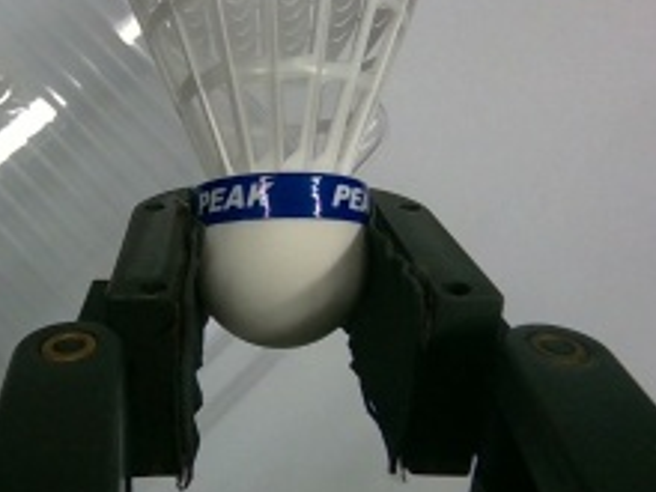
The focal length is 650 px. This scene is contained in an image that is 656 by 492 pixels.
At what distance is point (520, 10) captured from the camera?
316mm

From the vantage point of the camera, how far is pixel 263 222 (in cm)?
9.1

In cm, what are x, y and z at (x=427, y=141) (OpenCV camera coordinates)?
(4.3, -4.6, 29.6)

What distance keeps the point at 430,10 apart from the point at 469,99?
4.5 cm

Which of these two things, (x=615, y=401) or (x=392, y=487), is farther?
(x=392, y=487)

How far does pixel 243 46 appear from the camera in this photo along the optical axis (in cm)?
8.8

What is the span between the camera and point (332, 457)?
270 mm

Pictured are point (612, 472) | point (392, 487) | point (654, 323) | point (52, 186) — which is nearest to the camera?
point (612, 472)

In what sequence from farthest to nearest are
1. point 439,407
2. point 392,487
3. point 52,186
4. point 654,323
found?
point 654,323, point 392,487, point 52,186, point 439,407

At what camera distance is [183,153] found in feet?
0.87

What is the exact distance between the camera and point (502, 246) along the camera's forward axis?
0.30 meters

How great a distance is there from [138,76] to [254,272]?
20.2 centimetres

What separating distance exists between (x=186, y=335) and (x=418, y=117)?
9.23 inches

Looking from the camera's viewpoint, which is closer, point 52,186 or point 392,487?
point 52,186

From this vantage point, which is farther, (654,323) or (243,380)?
(654,323)

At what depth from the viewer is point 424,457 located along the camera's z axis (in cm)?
8.5

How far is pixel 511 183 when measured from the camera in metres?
0.30

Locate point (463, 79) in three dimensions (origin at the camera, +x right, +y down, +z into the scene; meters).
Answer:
(0.060, -0.076, 0.304)

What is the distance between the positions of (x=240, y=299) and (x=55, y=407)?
37mm

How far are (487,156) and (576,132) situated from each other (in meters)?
0.04

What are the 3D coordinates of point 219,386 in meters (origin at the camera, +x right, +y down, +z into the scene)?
(-0.044, 0.057, 0.260)

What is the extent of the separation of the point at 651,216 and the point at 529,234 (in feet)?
0.20

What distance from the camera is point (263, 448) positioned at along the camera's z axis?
10.32 inches
